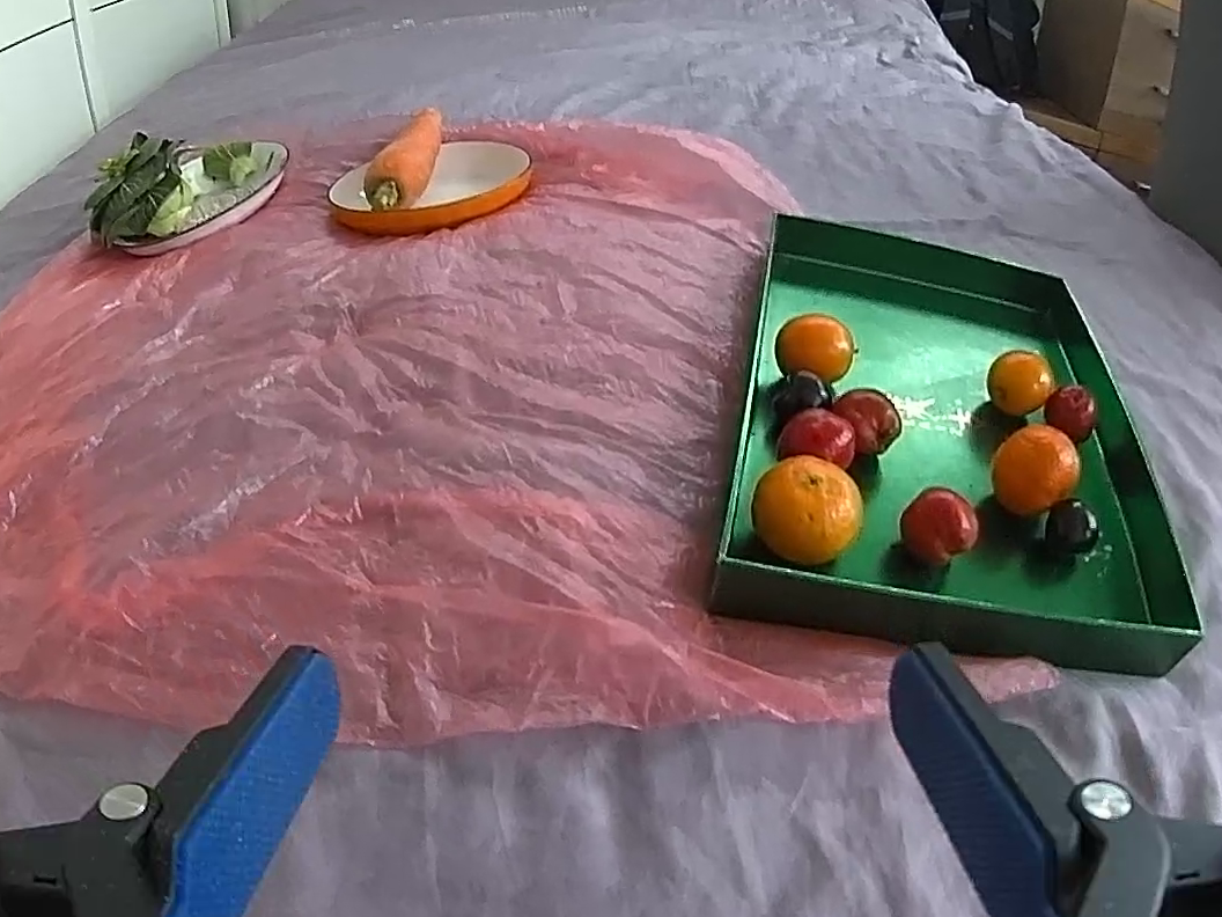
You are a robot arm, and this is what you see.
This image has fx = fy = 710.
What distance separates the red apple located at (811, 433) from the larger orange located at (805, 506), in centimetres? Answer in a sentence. The 3D distance between the red apple located at (811, 433) and the larger orange located at (805, 506) comes to 4.8 cm.
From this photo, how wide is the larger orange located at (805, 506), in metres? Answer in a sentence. The physical width of the larger orange located at (805, 506) comes out to 0.044 m.
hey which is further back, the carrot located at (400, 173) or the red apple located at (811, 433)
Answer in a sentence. Out of the carrot located at (400, 173) and the red apple located at (811, 433), the one further from the camera is the carrot.
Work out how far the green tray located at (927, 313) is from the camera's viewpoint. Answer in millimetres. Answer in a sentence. From the lens, the green tray located at (927, 313) is about 427 mm away.
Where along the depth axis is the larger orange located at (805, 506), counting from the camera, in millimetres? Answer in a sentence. The estimated depth of the larger orange located at (805, 506) from the camera is 266 mm.
